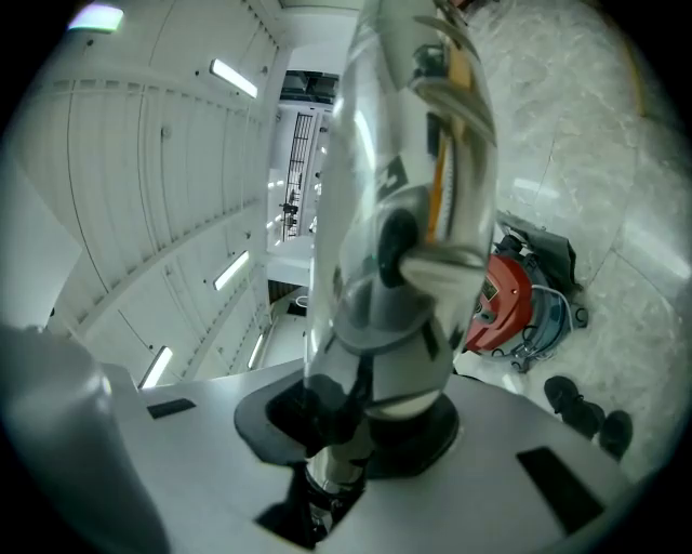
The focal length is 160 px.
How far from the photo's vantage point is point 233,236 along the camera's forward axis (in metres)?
2.973

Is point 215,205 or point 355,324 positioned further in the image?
point 215,205

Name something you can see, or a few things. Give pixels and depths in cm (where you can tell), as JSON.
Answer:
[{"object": "wand", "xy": [400, 215], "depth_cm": 5.1}, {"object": "red vacuum cleaner", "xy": [504, 303]}]

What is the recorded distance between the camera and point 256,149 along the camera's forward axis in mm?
2759

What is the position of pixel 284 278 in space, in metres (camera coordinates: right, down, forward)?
(-2.040, 0.060, 5.218)

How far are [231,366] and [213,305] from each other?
82.00 inches

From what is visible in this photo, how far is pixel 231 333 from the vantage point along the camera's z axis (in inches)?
139.08

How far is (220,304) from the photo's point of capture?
2.930 m

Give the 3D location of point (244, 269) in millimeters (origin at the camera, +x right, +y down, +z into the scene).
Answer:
(-2612, -176, 3817)

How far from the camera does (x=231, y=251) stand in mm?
3064

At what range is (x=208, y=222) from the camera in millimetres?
2133

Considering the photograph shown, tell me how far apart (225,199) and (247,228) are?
1075 mm

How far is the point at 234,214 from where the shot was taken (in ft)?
8.568

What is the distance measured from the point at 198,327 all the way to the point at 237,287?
57.76 inches

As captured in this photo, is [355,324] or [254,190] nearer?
[355,324]

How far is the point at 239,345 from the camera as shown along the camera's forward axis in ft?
13.139

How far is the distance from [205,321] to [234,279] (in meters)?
1.190

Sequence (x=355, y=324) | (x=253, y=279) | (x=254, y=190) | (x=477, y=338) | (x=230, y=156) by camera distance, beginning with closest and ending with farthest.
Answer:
(x=355, y=324)
(x=477, y=338)
(x=230, y=156)
(x=254, y=190)
(x=253, y=279)
